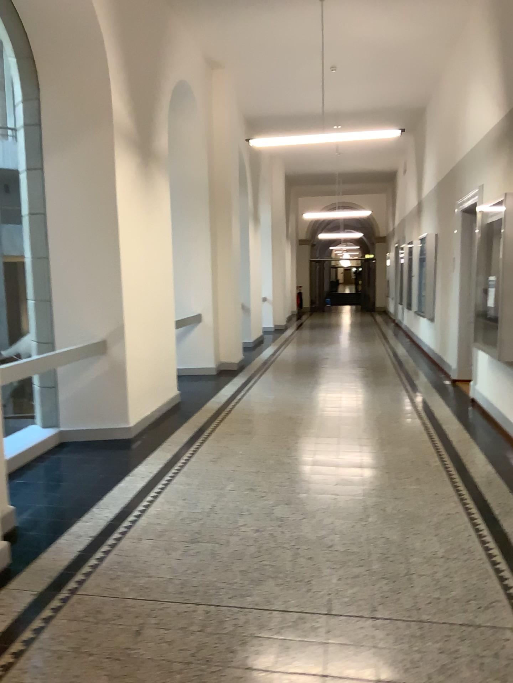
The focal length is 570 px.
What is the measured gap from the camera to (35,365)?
4.21m

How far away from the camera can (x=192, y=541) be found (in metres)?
3.27

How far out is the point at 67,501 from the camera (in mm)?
3873

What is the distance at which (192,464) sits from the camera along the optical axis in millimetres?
4586

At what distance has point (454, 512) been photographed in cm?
361

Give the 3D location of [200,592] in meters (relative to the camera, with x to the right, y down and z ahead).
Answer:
(-0.27, 1.22, 2.74)

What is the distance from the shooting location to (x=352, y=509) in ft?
12.1

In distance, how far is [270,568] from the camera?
9.68ft

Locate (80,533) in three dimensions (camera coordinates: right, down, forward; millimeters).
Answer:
(-1059, 1161, 3408)

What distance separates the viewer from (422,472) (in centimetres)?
432

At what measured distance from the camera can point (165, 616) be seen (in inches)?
101

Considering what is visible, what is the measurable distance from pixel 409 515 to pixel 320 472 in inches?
36.3

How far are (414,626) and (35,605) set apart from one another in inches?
68.0

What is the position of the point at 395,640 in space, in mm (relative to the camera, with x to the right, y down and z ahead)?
(573, 1252, 2373)

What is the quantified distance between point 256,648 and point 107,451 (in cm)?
293
